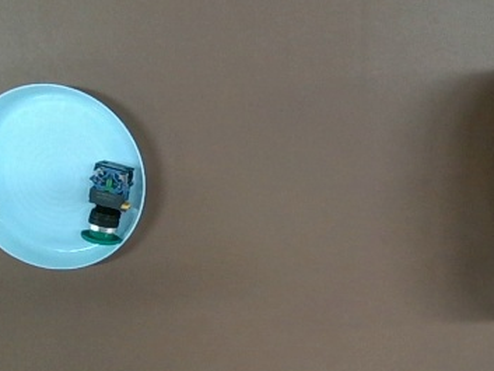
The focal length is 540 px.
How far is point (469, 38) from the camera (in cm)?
50.2
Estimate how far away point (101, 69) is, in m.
0.524
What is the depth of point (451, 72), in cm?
51.0
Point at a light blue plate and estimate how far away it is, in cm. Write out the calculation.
Position in the image: (32, 146)
Edges: (52, 84), (52, 268)
Span in pixels = 268 − 84 = 184 px
True span ≈ 18.5 cm
Distance from the camera = focal length × true span ÷ span in pixels = 540 × 18.5 ÷ 184 = 54.3 cm
